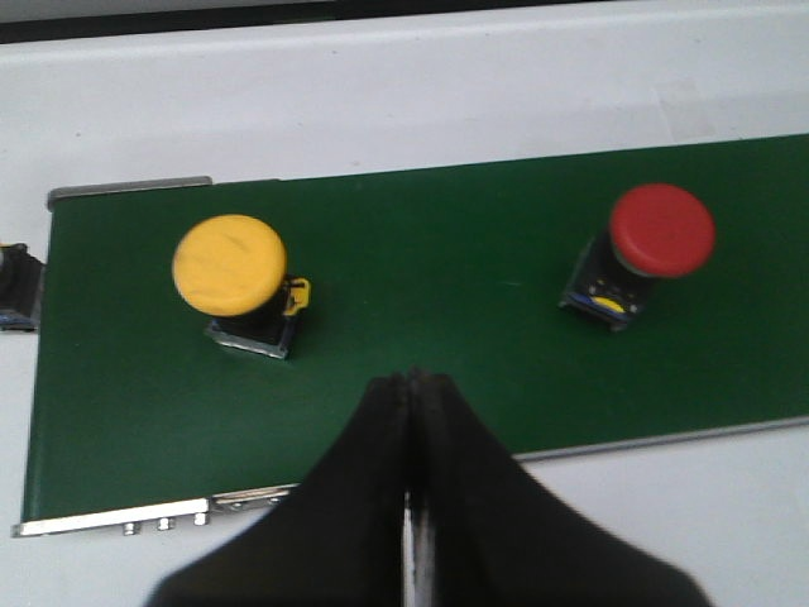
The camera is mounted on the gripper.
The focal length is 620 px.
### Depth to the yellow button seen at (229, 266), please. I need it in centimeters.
about 22.7cm

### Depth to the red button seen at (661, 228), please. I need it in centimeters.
about 23.5cm

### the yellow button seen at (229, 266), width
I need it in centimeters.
about 3.9cm

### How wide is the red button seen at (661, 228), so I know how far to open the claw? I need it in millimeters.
about 38mm

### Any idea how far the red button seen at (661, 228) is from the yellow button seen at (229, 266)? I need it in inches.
about 6.4in

